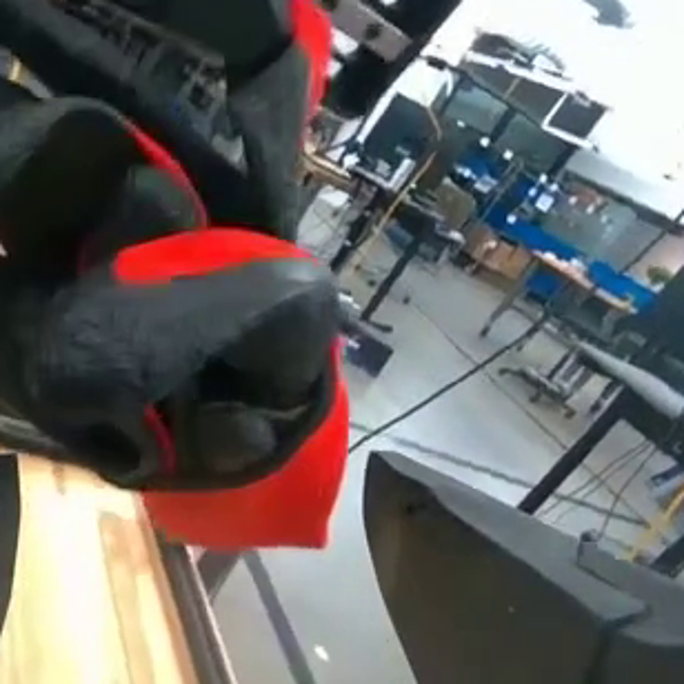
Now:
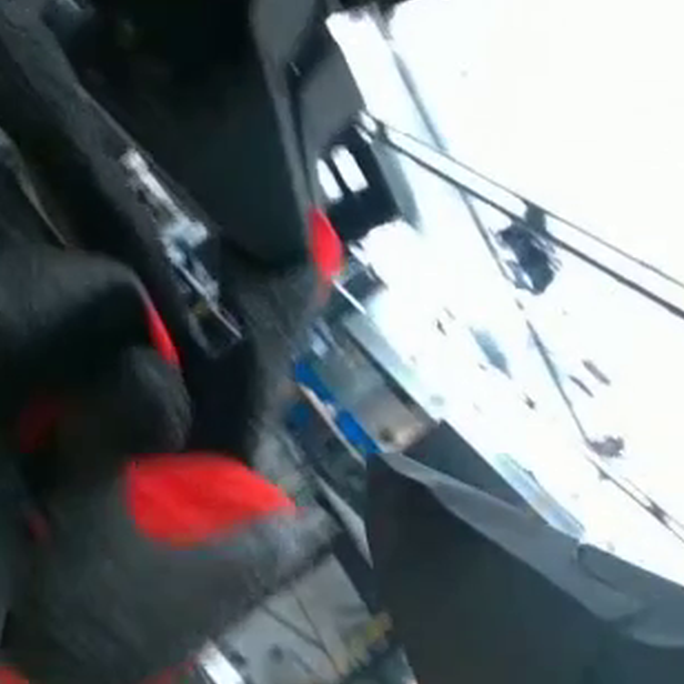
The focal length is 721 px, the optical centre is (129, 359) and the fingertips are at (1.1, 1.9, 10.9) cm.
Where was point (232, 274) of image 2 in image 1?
[232, 86]
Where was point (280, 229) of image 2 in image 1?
[264, 33]
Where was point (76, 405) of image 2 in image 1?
[102, 231]
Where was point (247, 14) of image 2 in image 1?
out of view
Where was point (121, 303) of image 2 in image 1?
[88, 124]
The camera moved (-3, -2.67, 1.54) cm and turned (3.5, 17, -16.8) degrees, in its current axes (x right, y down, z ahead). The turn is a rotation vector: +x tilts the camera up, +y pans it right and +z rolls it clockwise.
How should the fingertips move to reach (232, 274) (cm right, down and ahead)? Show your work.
Match in image 1: (232, 86)
Lens distortion: small
With the camera's turn undone = (232, 86) rotated by (-3.5, -17, 16.8) degrees = (86, 147)
Shift in x = 86 - 232 = -146 px
Pixels from centre = 86 - 129 = -43 px
Depth = (focal length * move right - pixels from centre * move ahead) / shift = (721 * (-3) - (-43) * 1.54) / (-146) = (-2163 - (-66.22)) / (-146) = -2096.78 / (-146) = 14.4 cm
Right of the camera = (x - centre x) * depth / focal length = (232 - 129) * 14.4 / 721 = 2.1 cm
Down from the camera = (y - centre y) * depth / focal length = (274 - 359) * 14.4 / 721 = -1.7 cm
From the fingertips = (right, down, depth) - fingertips = (2.1, -1.7, 14.4) - (1.1, 1.9, 10.9) = (1.0, -3.6, 3.5) cm
Between the fingers? no
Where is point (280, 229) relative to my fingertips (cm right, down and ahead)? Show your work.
Match in image 1: (264, 33)
Lens distortion: small
With the camera's turn undone = (264, 33) rotated by (-3.5, -17, 16.8) degrees = (128, 112)
Shift in x = 128 - 280 = -152 px
Pixels from centre = 128 - 129 = -1 px
Depth = (focal length * move right - pixels from centre * move ahead) / shift = (721 * (-3) - (-1) * 1.54) / (-152) = (-2163 - (-1.54)) / (-152) = -2161.46 / (-152) = 14.2 cm
Right of the camera = (x - centre x) * depth / focal length = (280 - 129) * 14.2 / 721 = 3.0 cm
Down from the camera = (y - centre y) * depth / focal length = (229 - 359) * 14.2 / 721 = -2.6 cm
From the fingertips = (right, down, depth) - fingertips = (3.0, -2.6, 14.2) - (1.1, 1.9, 10.9) = (1.9, -4.5, 3.3) cm
Between the fingers? no
